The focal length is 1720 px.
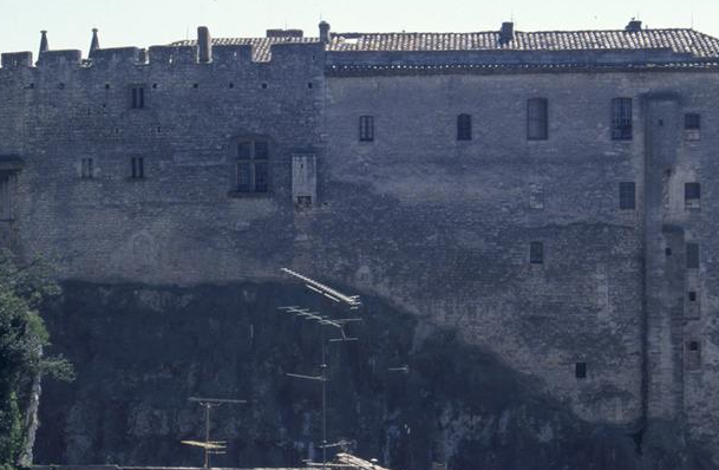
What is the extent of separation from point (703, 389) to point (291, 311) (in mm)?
10686

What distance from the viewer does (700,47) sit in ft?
147

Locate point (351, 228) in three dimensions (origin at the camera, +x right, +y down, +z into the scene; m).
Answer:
(-0.21, -0.17, 44.38)

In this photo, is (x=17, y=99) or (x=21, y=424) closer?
(x=21, y=424)

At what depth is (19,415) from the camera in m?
36.7

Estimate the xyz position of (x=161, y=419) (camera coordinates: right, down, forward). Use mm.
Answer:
(-4964, 4625, 43072)

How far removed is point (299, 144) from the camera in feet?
145

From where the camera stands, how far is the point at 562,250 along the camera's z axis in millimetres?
44029

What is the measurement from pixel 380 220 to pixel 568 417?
691 cm

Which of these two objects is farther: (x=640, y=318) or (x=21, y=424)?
(x=640, y=318)

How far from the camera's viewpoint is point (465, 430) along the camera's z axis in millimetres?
43164

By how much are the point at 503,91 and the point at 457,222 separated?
139 inches

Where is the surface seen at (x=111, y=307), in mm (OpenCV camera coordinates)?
(-6453, 1890, 44754)

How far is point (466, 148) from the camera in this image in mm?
44040

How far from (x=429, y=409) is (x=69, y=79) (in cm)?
1280

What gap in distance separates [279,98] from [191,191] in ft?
10.9

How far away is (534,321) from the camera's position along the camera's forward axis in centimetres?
4396

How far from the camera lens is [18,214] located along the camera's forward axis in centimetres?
4551

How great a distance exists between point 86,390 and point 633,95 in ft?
51.6

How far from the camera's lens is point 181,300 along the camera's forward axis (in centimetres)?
4466
